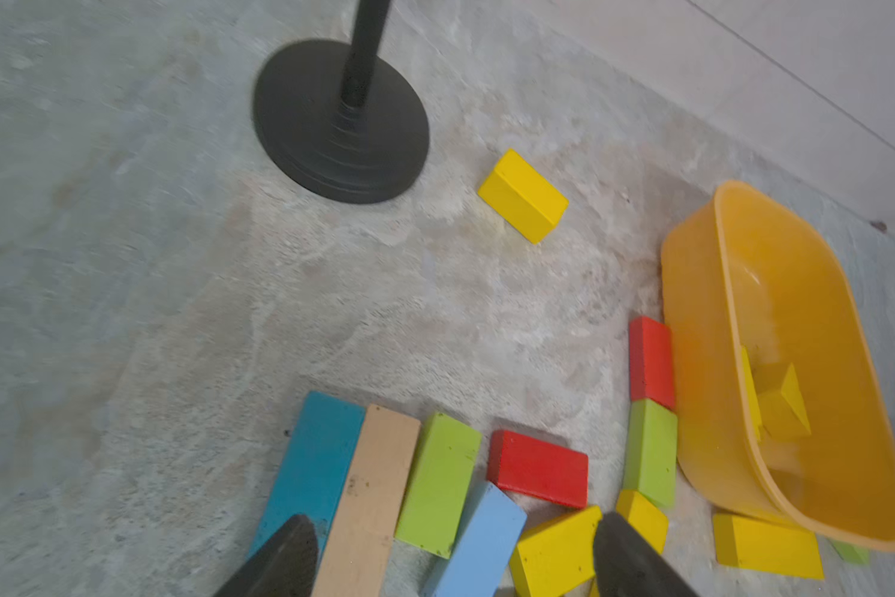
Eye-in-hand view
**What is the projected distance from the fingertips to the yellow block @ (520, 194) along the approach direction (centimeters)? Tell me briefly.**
Along the tool axis, the yellow block @ (520, 194) sits beyond the tool tip by 20.7 cm.

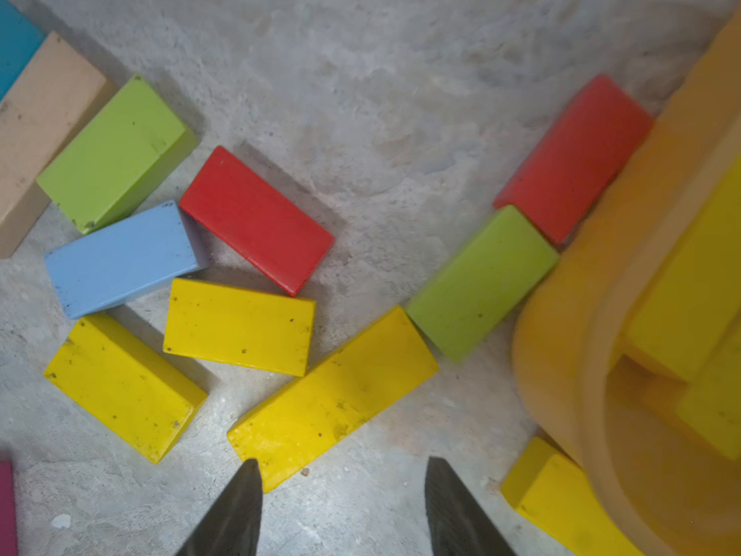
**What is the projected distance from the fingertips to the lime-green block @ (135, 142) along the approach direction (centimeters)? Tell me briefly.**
Along the tool axis, the lime-green block @ (135, 142) sits beyond the tool tip by 8.6 cm.

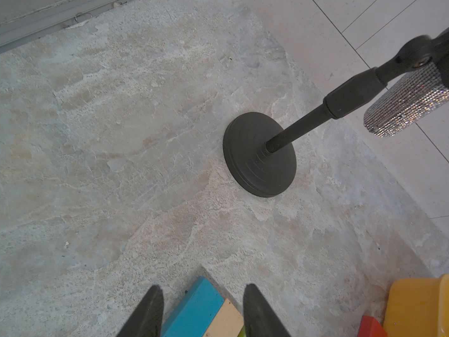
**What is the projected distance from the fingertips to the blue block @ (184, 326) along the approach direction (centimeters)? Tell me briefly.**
Along the tool axis, the blue block @ (184, 326) sits beyond the tool tip by 4.3 cm.

